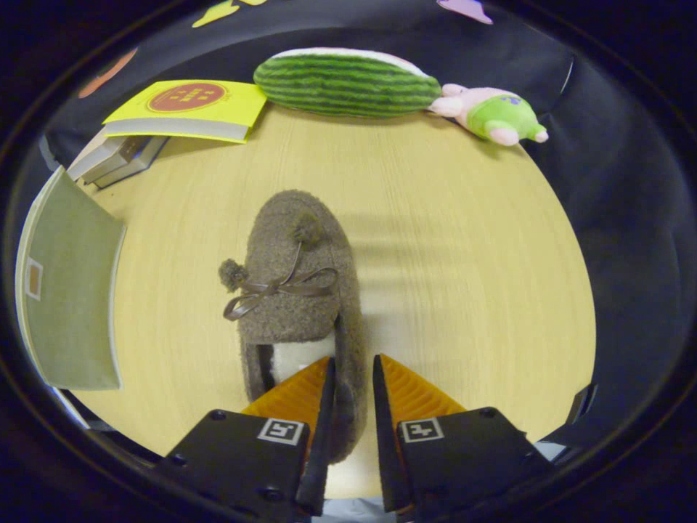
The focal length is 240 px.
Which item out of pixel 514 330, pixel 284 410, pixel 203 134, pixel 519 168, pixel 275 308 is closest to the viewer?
pixel 284 410

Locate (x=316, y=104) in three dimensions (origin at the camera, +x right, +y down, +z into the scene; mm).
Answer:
(-49, -264, 275)

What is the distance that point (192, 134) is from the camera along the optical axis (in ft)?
0.779

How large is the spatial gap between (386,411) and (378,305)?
13.8 cm

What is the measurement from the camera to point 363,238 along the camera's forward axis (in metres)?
0.238

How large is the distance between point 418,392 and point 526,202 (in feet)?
1.068

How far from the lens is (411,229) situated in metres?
0.242

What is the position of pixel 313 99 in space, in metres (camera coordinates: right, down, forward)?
(-0.052, -0.268, 0.265)

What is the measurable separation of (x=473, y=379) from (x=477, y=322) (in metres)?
0.070

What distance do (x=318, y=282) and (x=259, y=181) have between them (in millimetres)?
200

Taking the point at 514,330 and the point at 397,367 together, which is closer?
the point at 397,367

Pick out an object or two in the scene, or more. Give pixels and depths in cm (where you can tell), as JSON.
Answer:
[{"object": "desk", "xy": [461, 304], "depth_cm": 21.6}, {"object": "grey-green panel", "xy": [72, 290]}, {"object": "brown fleece shoe", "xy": [295, 290], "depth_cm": 13.2}, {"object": "small plush toy", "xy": [494, 112], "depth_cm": 23.1}, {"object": "watermelon-striped cushion", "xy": [345, 80]}]

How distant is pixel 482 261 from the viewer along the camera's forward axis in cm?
23.1

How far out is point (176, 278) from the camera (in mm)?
221

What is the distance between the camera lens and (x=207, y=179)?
0.880ft

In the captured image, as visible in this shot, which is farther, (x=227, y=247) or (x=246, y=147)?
(x=246, y=147)

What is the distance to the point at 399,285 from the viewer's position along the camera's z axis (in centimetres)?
22.2

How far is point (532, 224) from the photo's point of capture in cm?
25.0
